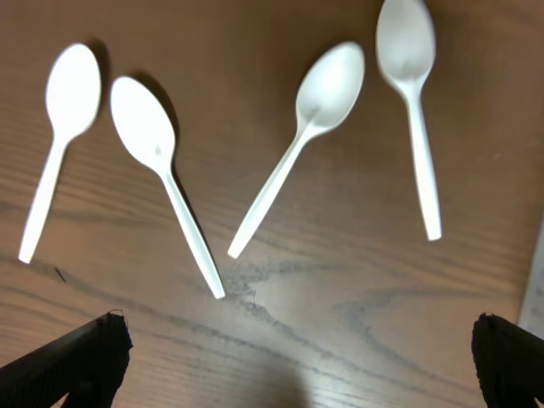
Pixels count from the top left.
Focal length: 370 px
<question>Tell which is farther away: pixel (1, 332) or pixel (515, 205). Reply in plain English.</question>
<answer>From the camera's viewpoint, the farther of pixel (1, 332) and pixel (515, 205) is pixel (1, 332).</answer>
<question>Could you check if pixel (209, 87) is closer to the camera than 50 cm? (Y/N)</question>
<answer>Y</answer>
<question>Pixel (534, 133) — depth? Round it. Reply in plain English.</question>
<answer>The picture puts pixel (534, 133) at a depth of 24 cm.</answer>
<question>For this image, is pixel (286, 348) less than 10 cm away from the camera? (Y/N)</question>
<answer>N</answer>
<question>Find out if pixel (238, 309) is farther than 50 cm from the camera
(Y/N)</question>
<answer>N</answer>
